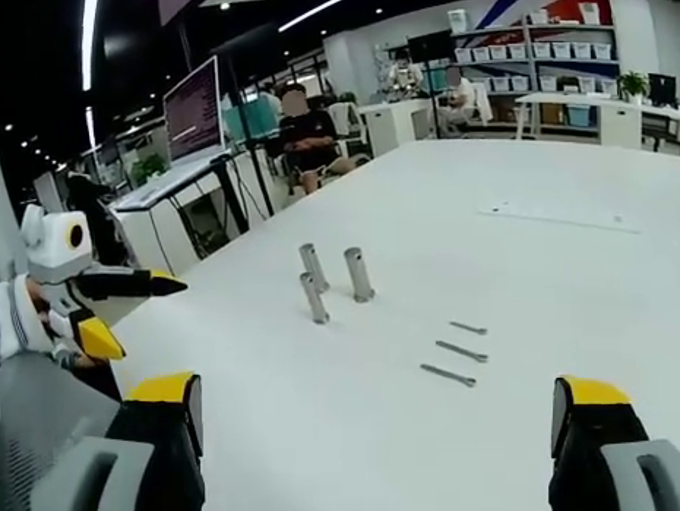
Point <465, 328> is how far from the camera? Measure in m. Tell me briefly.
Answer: The camera is 0.3 meters from point <465, 328>.
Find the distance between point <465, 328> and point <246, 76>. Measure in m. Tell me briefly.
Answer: It comes to 1.9 meters.
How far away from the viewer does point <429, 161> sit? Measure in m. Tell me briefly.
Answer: Its depth is about 0.8 meters.
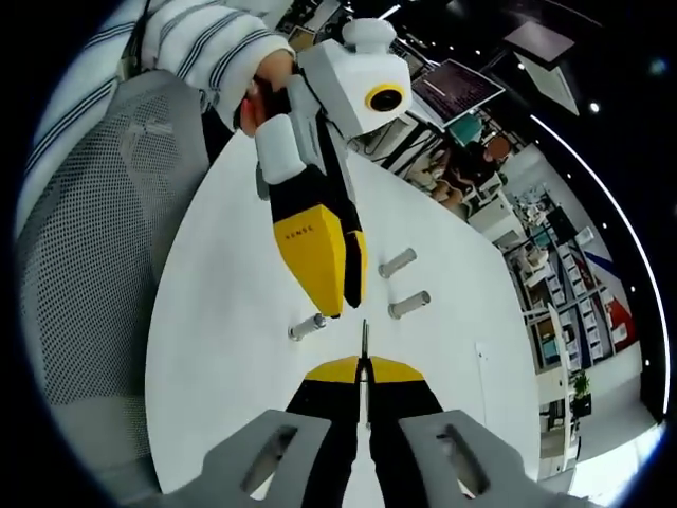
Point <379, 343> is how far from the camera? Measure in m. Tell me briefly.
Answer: The camera is 0.3 meters from point <379, 343>.
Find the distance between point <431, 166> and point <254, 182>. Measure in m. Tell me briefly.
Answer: It comes to 2.2 meters.
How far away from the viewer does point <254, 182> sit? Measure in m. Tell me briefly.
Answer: Its depth is about 0.3 meters.
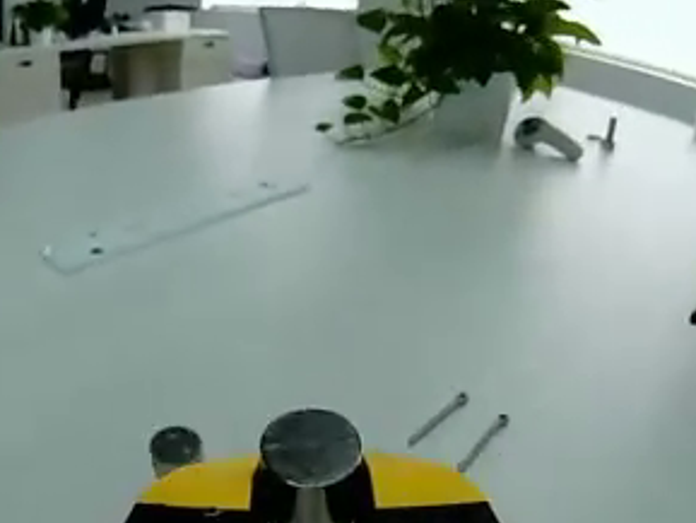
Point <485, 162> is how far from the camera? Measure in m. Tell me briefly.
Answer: The camera is 0.7 meters from point <485, 162>.
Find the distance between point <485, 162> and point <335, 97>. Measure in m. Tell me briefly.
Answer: It comes to 0.5 meters.
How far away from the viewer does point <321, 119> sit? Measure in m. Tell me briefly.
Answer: Its depth is about 0.9 meters.
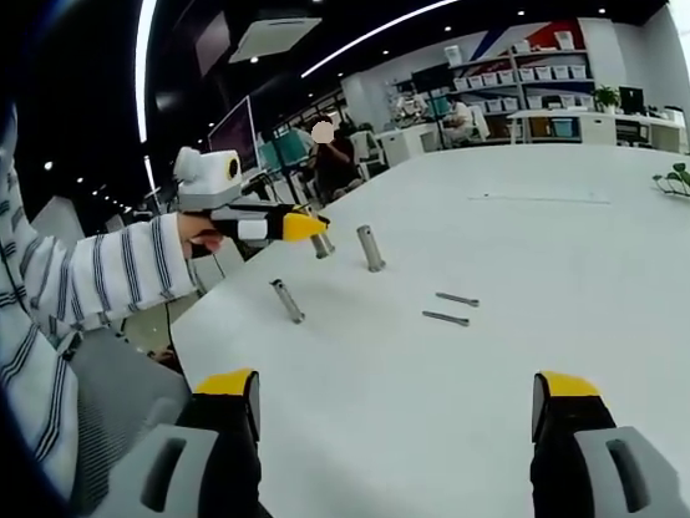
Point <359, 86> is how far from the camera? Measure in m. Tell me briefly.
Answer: The camera is 5.1 meters from point <359, 86>.
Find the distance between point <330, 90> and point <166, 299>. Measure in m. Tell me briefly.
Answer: It comes to 6.3 meters.
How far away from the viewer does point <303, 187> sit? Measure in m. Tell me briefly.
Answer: Its depth is about 2.4 meters.
